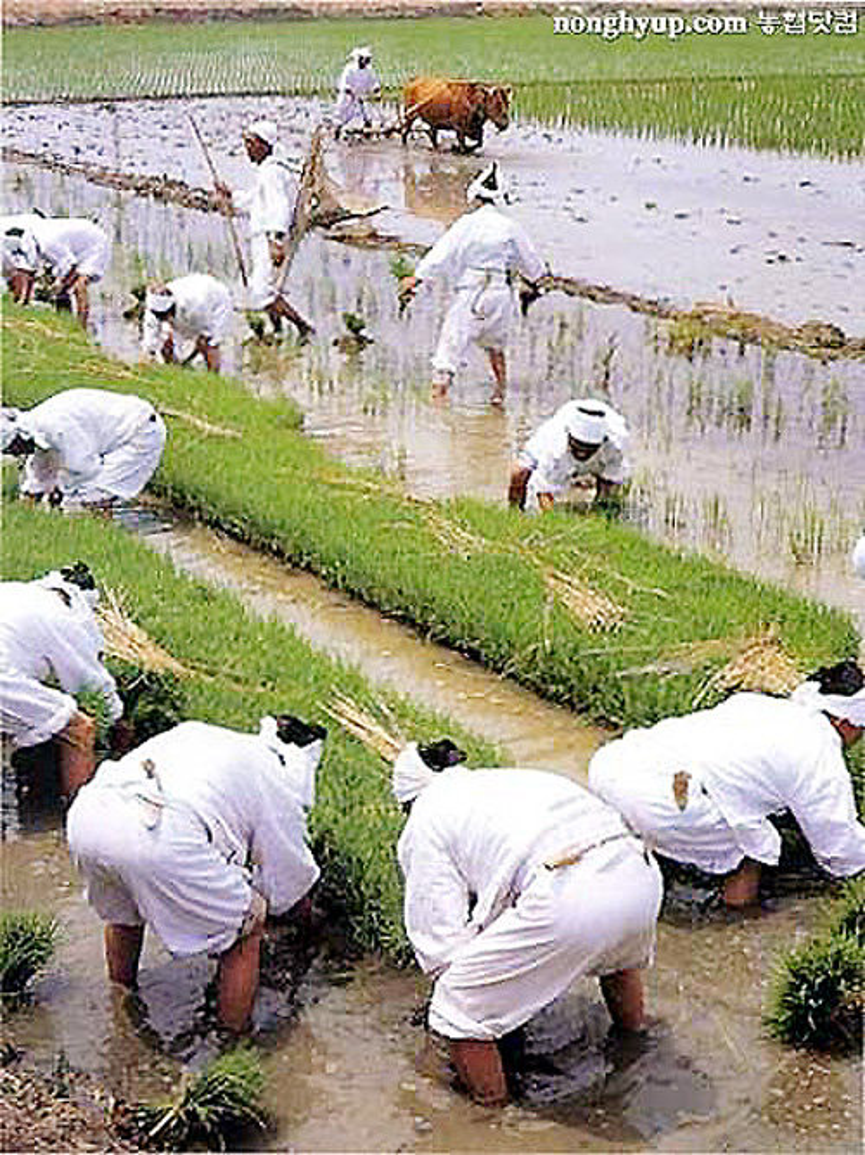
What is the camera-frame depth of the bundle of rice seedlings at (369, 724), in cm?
549.2
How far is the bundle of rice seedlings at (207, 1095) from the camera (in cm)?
385.4
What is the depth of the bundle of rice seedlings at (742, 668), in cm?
573.8
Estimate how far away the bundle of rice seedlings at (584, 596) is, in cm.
639.1
